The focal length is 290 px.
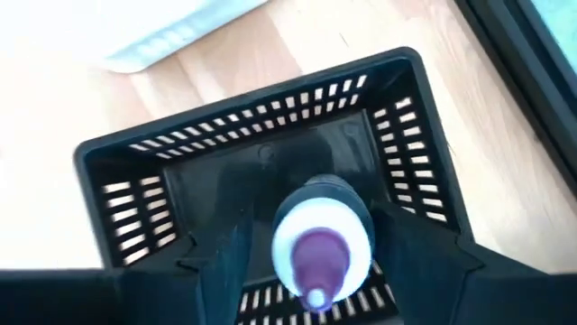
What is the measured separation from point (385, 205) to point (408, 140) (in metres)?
0.055

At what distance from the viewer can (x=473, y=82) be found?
172 millimetres

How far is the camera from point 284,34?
176 millimetres

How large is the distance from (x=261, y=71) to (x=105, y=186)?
0.104 meters

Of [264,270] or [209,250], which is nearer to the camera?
[209,250]

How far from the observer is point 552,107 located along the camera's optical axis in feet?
0.513

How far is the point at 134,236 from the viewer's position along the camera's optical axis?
0.142 metres

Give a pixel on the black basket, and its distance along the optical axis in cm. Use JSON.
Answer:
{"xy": [225, 171], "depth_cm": 17.7}

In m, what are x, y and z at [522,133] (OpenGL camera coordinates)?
(0.139, 0.016, -0.171)

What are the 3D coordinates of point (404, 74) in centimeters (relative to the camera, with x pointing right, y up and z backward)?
(5.1, 3.8, -12.8)

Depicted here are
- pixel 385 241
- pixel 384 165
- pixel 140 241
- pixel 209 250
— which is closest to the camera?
pixel 209 250

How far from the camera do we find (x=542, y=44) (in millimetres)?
154

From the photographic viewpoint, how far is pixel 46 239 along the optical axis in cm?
18.4

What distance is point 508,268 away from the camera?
5.8cm

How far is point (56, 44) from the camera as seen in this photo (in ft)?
0.598

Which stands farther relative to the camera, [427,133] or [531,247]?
[531,247]

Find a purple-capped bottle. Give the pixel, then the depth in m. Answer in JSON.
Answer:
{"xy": [317, 248], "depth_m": 0.067}

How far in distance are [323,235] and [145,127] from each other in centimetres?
9.5

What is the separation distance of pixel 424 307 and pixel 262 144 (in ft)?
0.404
